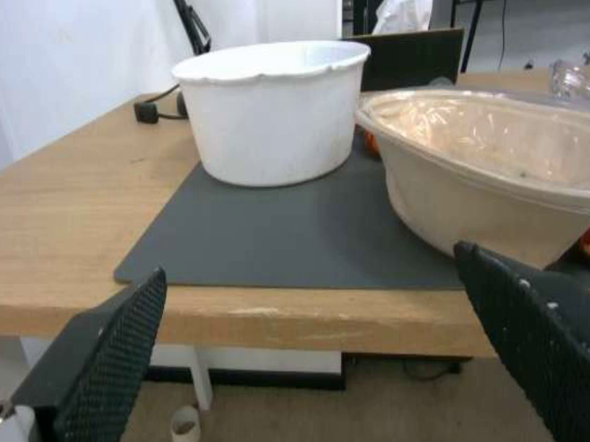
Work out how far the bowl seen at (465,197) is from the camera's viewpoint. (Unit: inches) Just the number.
7.9

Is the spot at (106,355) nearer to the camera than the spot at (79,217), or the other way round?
spot at (106,355)

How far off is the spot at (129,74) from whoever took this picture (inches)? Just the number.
32.5

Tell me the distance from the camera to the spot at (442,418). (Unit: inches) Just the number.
41.6

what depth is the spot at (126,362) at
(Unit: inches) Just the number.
3.5

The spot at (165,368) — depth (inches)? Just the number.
45.4

